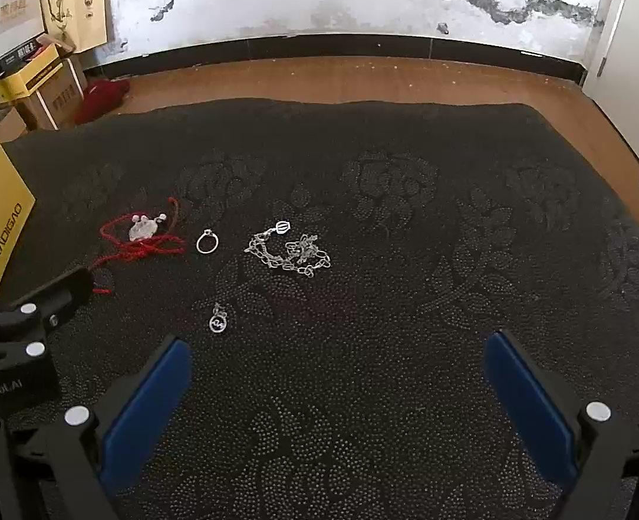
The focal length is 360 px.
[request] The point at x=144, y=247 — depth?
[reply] ~288 millimeters
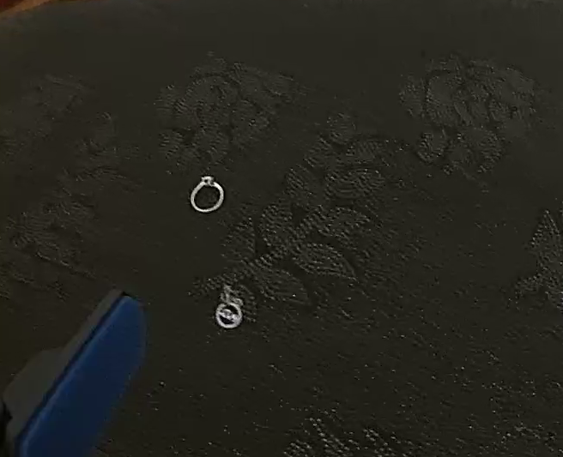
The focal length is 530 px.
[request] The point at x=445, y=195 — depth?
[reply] ~278 millimeters
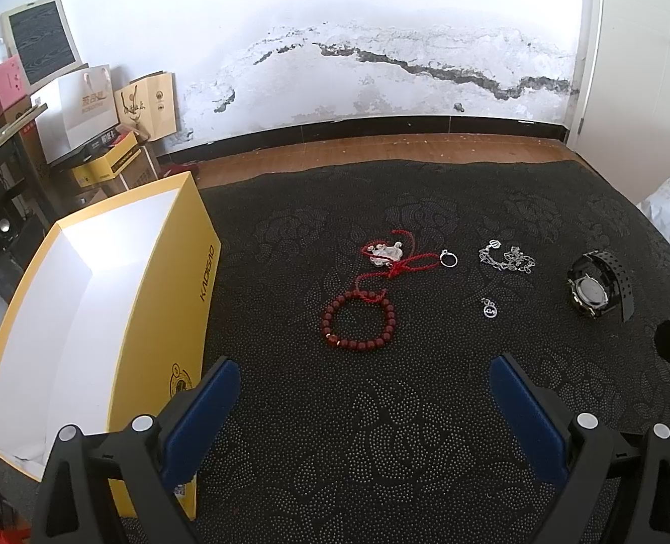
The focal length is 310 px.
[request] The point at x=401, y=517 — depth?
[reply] ~159 millimeters
